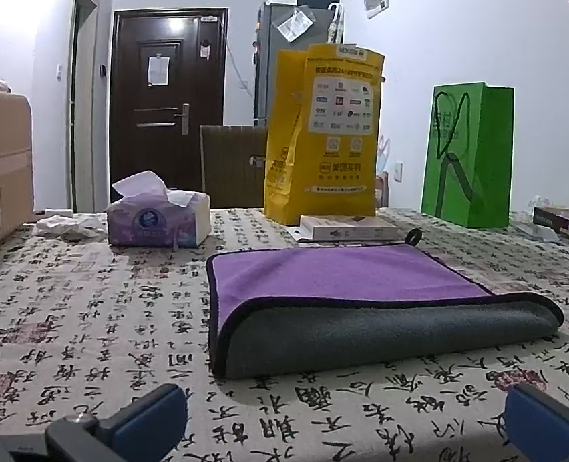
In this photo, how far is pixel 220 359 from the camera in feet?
1.04

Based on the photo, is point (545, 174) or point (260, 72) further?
point (260, 72)

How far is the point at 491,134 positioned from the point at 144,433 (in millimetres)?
851

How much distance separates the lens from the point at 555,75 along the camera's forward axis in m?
1.14

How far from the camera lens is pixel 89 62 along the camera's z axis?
4023mm

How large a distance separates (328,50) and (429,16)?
4.539 ft

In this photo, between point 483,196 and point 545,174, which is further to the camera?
point 545,174

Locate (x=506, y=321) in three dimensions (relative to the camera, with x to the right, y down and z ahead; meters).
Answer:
(0.177, 0.071, 0.368)

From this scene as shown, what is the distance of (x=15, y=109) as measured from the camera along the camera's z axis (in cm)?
71.8

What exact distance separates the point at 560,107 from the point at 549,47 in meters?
0.18

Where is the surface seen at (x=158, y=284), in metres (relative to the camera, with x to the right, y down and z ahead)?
(-0.135, 0.055, 0.519)

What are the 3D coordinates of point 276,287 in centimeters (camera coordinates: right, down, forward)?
(-0.9, 5.6, 49.8)

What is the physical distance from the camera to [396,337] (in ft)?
1.13

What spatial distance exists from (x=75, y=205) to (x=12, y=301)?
3722 mm

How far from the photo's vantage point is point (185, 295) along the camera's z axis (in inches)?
18.99

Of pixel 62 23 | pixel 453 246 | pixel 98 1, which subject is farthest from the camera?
pixel 98 1

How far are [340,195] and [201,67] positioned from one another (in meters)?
4.29

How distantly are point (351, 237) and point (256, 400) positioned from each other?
451mm

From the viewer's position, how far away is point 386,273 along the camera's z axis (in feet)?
1.82

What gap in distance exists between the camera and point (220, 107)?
187.82 inches

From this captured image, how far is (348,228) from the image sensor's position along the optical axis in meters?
0.72

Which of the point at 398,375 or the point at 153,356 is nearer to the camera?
the point at 398,375

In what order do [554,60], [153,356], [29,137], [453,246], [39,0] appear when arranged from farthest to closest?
[39,0], [554,60], [29,137], [453,246], [153,356]
